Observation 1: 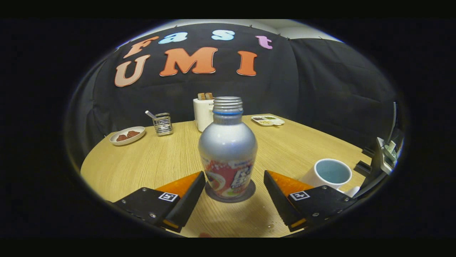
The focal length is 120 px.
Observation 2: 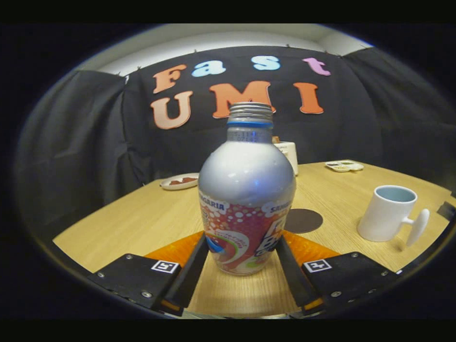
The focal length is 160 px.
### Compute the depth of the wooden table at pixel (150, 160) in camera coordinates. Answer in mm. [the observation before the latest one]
239mm

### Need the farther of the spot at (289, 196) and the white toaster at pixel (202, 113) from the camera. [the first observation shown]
The white toaster at pixel (202, 113)

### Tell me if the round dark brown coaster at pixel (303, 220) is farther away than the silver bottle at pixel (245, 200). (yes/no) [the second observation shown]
Yes

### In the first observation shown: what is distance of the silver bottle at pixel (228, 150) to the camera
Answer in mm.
103mm

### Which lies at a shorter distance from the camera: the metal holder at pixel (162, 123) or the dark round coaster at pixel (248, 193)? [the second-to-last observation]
The dark round coaster

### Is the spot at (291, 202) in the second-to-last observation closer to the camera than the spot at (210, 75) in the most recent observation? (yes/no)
Yes

